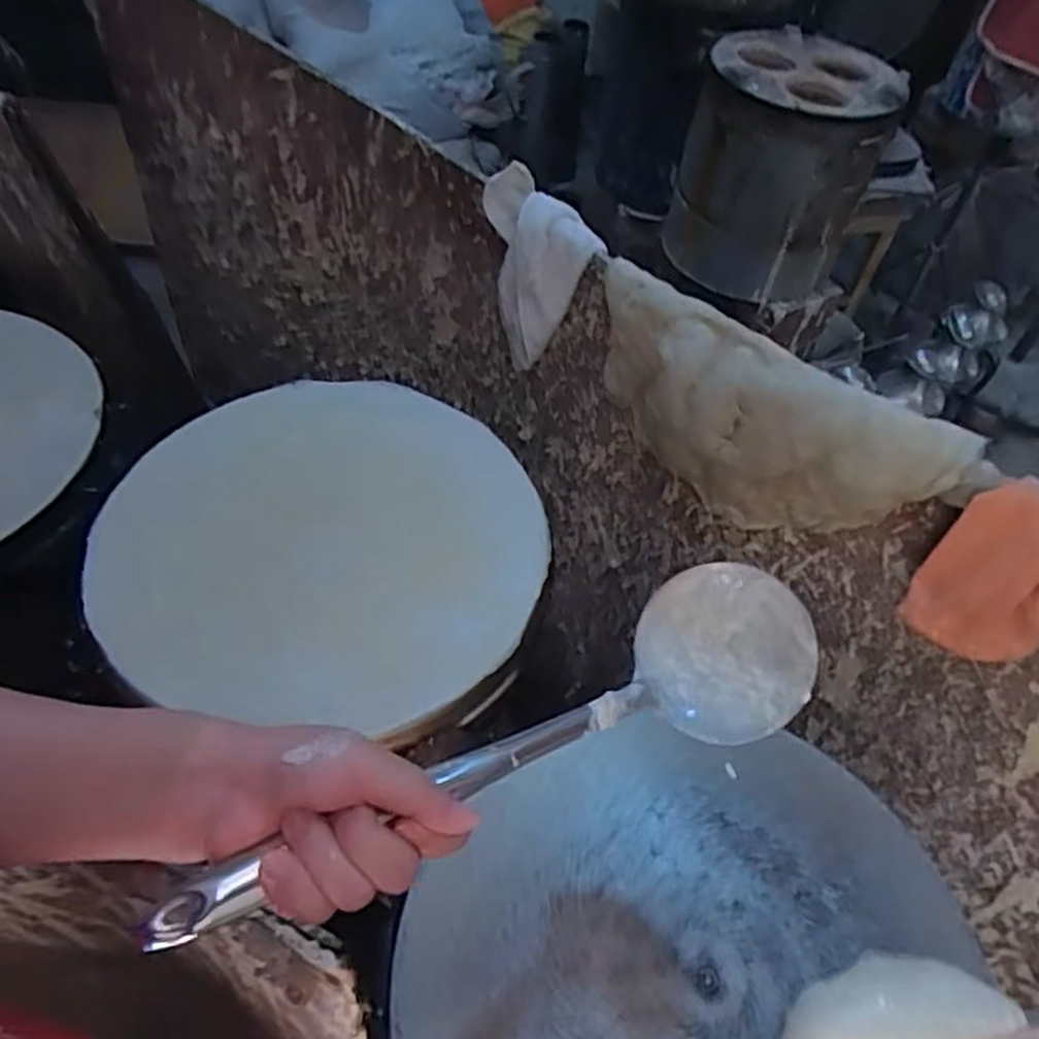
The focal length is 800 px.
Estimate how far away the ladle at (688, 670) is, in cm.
38.1
